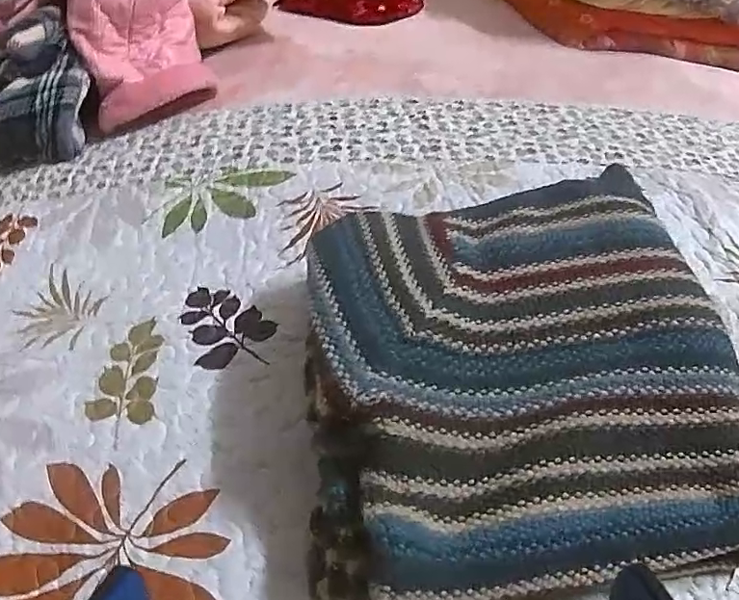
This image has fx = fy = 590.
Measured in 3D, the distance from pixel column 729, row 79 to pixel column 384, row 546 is 100.2 centimeters.
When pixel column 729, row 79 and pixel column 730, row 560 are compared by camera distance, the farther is pixel column 729, row 79.
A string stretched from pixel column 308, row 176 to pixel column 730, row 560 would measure 47.5 centimeters.
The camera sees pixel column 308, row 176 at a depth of 56.4 centimeters.
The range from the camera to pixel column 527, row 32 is 92.7 centimeters.
